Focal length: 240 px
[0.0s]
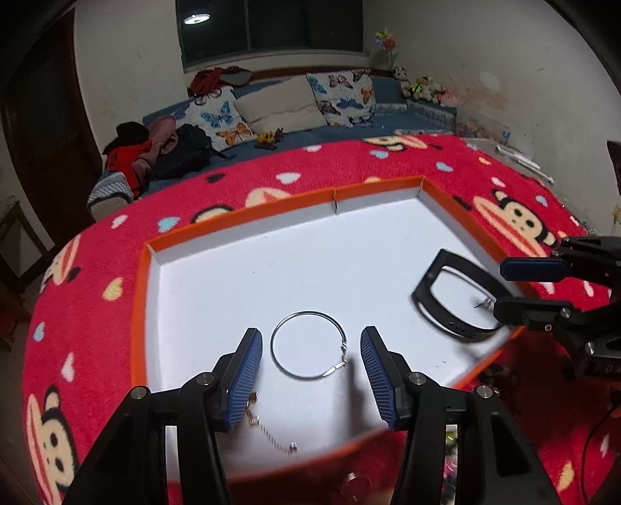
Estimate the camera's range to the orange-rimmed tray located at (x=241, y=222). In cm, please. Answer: The camera is 20.3 centimetres from the orange-rimmed tray located at (x=241, y=222).
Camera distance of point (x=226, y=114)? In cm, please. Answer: Estimated at 123.5 centimetres.
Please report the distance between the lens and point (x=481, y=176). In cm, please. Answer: I'd say 31.9 centimetres.
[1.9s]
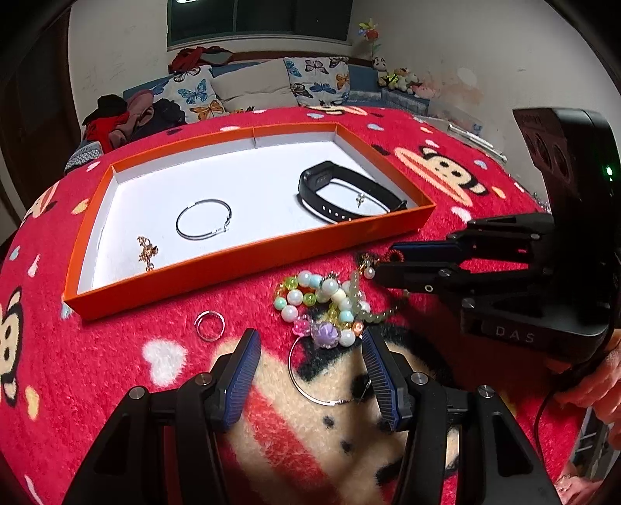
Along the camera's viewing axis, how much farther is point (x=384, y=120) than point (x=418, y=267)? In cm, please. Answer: Around 28.4 centimetres deeper.
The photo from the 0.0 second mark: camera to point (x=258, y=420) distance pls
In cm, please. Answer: Point (x=258, y=420) sits about 11.8 centimetres away.
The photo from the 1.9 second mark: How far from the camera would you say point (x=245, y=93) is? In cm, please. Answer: Point (x=245, y=93) sits about 127.9 centimetres away.
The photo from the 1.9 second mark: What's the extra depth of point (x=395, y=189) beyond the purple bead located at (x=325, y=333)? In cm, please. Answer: Estimated 9.8 centimetres.
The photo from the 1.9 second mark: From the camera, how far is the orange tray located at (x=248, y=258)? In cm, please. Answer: Looks like 14.0 centimetres.
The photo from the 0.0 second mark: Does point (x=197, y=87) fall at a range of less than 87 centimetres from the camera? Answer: No
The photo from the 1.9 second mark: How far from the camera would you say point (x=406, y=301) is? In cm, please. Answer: 15.6 centimetres, roughly.
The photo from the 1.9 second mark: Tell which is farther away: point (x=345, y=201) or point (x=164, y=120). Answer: I think point (x=164, y=120).
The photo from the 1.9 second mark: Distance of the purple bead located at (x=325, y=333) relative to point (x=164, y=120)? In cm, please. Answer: It's about 142.8 centimetres.
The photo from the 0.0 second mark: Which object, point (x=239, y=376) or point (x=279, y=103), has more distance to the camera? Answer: Looks like point (x=279, y=103).
